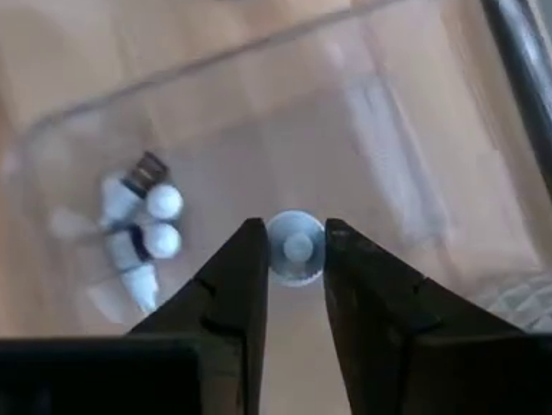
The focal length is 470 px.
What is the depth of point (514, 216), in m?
0.316
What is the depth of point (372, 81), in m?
0.310
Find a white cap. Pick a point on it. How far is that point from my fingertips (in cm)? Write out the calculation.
Where the fingertips would meet: at (297, 238), depth ≈ 10.9 cm
White cap: at (162, 236), depth ≈ 25.3 cm
Ahead = object depth − fingertip depth = 25.3 − 10.9 = 14.4 cm
Right of the fingertips ≈ -5.9 cm
Down from the fingertips ≈ 2.3 cm
Distance = √(ahead² + right² + down²) = √(14.4² + (-5.9)² + 2.3²) = 15.7 cm
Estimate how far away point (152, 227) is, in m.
0.257
